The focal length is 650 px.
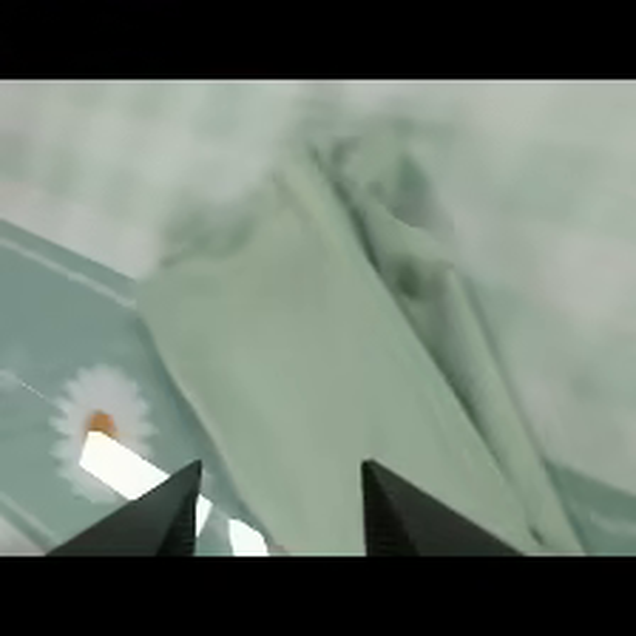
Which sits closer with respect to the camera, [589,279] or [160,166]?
[589,279]

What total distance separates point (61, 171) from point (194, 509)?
0.461 m

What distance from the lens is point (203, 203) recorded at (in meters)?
0.464

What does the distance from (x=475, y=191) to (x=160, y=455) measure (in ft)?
1.016

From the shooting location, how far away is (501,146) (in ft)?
1.090

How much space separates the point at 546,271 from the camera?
325mm

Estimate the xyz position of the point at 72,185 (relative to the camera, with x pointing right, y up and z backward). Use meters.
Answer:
(-0.173, 0.142, -0.554)

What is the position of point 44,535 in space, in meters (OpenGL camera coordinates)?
(-0.217, -0.170, -0.609)

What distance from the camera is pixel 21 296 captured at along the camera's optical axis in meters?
0.612

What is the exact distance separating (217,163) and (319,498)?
9.41 inches

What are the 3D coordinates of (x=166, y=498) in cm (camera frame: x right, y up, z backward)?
(-2.7, -3.6, -16.2)

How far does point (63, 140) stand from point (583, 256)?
0.431 m

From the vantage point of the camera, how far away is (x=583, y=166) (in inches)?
12.17

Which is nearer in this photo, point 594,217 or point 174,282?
point 594,217

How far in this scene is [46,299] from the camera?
0.587 m

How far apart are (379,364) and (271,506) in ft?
0.435

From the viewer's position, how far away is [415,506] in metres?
0.158

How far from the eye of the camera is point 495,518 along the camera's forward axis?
1.166 feet

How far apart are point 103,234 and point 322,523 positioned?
29.1cm

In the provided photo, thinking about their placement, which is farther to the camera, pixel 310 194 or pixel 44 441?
pixel 44 441

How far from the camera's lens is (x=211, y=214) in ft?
1.506
